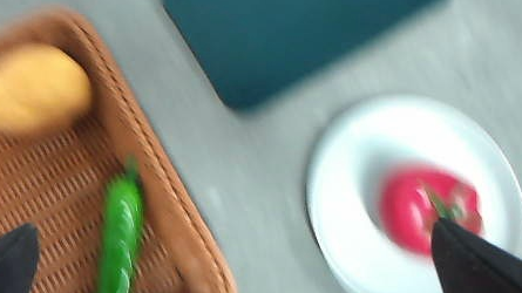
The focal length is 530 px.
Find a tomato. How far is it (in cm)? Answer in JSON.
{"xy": [422, 195], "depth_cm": 44.5}
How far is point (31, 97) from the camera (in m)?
0.427
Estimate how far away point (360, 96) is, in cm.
51.6
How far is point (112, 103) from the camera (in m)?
0.444
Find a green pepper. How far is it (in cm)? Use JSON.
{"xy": [123, 225], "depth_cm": 42.2}
